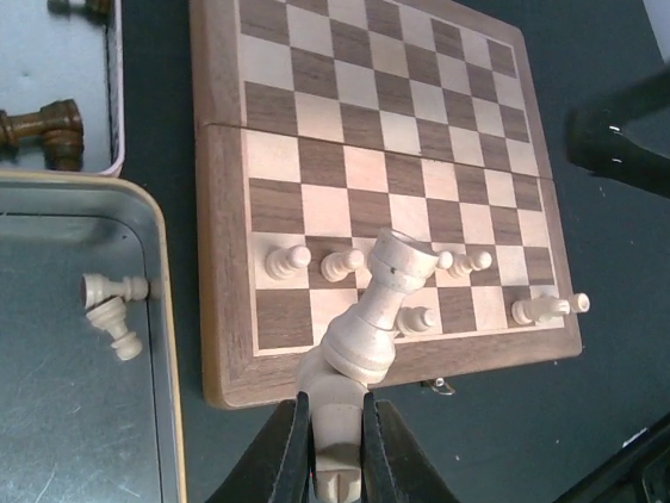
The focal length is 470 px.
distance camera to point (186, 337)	23.6 centimetres.
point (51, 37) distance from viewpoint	23.4 centimetres.
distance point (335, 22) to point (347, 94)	5.2 centimetres.
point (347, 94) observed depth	29.5 centimetres.
